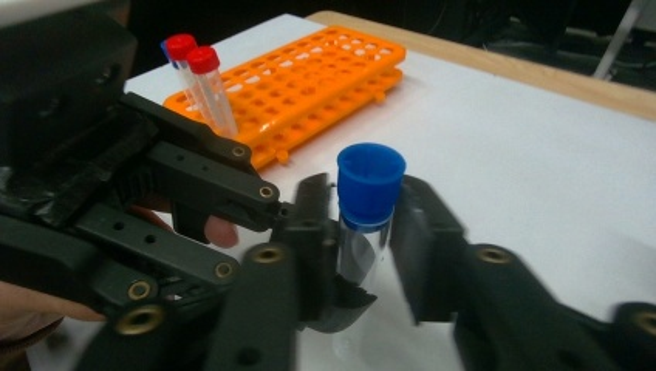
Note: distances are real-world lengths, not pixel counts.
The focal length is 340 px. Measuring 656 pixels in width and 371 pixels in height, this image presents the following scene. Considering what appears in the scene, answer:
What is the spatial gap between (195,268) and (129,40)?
0.297 feet

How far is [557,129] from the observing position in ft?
1.058

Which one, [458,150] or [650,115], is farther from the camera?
[650,115]

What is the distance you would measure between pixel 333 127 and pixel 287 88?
2.49 inches

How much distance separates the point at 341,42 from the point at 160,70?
284 millimetres

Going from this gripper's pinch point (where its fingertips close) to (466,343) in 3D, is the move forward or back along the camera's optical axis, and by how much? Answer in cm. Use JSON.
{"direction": "back", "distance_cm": 4.5}

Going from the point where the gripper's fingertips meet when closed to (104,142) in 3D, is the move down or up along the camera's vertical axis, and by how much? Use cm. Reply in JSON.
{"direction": "up", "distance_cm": 2.1}

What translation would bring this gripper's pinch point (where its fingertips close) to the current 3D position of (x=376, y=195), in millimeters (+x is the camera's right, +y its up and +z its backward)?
(3, 4, 30)

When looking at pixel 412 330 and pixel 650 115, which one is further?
pixel 650 115

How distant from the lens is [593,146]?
302mm

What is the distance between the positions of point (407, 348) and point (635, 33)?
2.153 meters

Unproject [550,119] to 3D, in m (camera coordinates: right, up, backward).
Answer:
(0.222, 0.065, -0.334)

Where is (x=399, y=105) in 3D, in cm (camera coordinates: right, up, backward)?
(8.1, 8.9, -37.5)

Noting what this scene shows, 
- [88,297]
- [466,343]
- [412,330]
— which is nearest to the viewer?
[466,343]

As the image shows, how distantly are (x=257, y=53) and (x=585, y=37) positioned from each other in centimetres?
200.5

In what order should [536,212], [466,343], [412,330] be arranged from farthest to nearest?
[536,212], [412,330], [466,343]

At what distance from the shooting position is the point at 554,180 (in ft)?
0.913

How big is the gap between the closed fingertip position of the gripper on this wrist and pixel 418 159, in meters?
0.214

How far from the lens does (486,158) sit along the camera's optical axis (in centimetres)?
30.4

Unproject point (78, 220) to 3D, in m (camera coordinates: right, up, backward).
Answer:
(-0.075, -0.011, -0.100)

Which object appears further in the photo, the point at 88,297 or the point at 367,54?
the point at 367,54

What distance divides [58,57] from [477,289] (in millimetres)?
127

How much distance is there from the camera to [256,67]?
0.376 m

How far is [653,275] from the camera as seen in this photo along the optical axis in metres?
0.214

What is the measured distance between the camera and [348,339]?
204 mm

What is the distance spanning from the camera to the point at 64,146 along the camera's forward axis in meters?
0.112

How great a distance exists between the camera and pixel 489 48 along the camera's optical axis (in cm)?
176.4
